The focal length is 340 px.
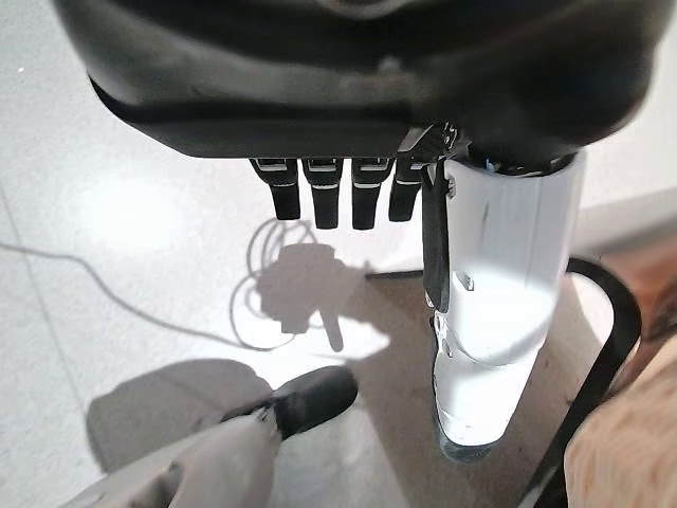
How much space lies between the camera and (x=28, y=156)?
46.5 centimetres

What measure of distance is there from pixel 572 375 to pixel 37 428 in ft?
2.39

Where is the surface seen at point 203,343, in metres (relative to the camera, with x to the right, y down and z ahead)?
(-0.190, 0.125, 0.452)

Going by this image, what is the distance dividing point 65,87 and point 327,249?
45.1 centimetres

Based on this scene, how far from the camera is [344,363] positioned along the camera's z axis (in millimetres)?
476

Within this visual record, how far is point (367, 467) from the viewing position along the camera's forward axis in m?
0.45

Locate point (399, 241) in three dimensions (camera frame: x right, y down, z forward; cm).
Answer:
(8.1, -1.2, 52.7)

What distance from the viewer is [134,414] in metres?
0.42

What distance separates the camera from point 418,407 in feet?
1.57

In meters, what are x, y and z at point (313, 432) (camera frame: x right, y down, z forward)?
(-0.044, 0.242, 0.451)

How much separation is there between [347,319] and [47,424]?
1.264 ft

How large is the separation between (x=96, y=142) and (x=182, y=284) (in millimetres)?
242

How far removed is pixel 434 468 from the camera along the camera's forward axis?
46.3 centimetres

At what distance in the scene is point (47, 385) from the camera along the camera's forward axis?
41.2 centimetres

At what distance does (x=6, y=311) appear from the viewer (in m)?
0.42

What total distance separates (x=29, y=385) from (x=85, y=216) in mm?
219

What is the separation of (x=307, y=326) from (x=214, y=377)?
13.5cm

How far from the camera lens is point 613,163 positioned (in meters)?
0.58
